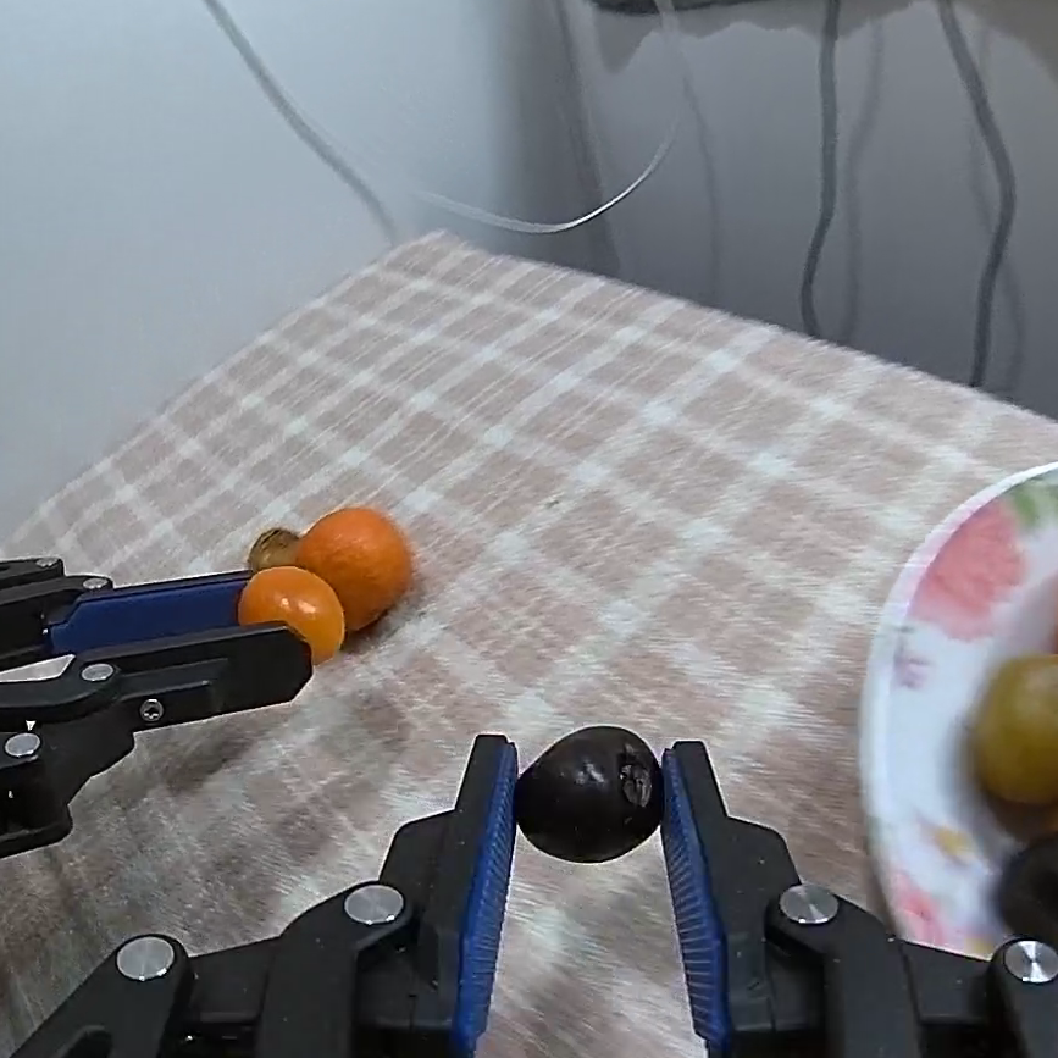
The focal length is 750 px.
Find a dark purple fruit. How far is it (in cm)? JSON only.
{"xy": [591, 791], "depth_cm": 11.0}
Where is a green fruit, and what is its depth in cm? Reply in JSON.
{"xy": [1045, 731], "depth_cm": 12.6}
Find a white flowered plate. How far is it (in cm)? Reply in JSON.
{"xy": [963, 583], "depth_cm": 16.4}
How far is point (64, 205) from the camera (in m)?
0.28
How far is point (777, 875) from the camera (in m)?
0.09
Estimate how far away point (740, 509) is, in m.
0.23
